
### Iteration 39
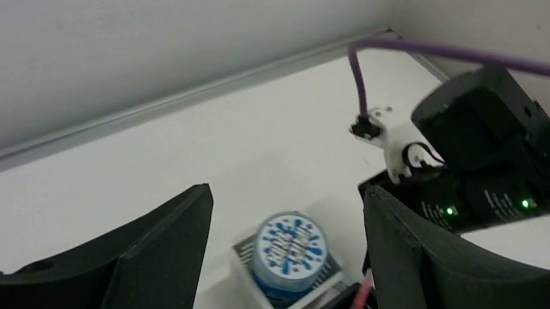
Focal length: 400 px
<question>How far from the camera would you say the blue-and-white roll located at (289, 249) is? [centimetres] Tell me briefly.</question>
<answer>33.1 cm, roughly.</answer>

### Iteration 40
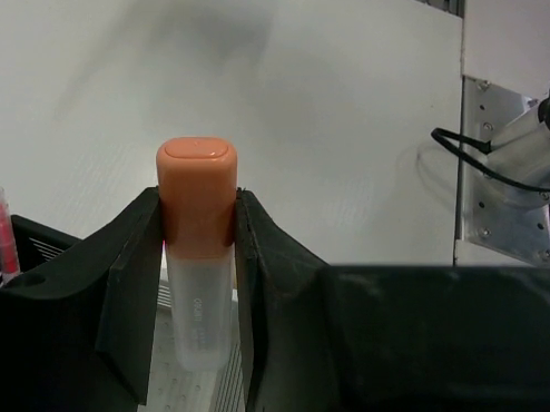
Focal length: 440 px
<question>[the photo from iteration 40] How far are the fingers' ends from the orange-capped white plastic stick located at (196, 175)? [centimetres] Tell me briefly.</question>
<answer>2.5 cm in a straight line.</answer>
